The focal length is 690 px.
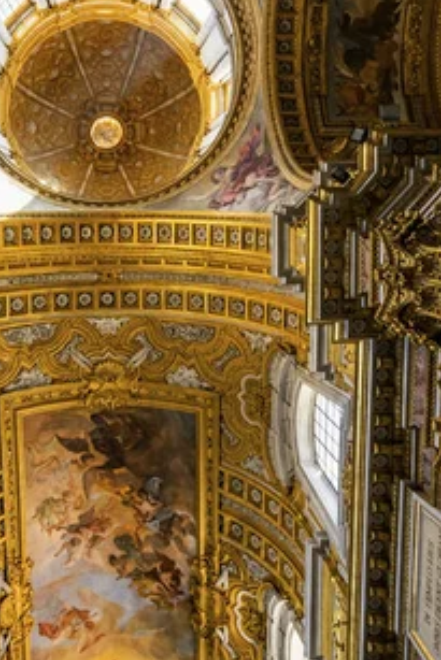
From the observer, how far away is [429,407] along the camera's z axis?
34.4ft

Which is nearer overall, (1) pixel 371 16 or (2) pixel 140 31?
(1) pixel 371 16

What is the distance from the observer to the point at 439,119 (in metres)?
15.0

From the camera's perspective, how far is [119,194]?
59.0 ft

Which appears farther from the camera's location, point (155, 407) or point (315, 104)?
point (155, 407)

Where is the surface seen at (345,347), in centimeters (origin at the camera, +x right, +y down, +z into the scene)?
(225, 26, 1323)

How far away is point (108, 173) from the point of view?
60.3 feet

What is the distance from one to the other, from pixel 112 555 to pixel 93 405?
473cm

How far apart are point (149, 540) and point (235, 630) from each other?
3.15m

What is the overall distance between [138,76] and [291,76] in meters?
5.61

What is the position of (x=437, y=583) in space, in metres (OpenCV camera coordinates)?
(2.94, 3.43, 10.51)

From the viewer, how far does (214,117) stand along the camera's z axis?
17154 millimetres

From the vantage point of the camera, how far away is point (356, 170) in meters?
11.6

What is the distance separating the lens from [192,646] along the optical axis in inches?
816

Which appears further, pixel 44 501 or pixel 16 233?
pixel 44 501

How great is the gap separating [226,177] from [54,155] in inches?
214

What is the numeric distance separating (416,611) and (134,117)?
1337cm

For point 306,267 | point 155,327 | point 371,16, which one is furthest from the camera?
point 155,327

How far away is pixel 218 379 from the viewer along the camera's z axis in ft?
58.2

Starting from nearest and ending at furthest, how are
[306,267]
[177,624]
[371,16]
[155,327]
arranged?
[306,267]
[371,16]
[155,327]
[177,624]

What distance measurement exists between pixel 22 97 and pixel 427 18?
1023 cm

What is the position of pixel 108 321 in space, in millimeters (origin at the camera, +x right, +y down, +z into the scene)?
(-2842, -244, 17339)

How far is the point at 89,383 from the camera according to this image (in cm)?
1788
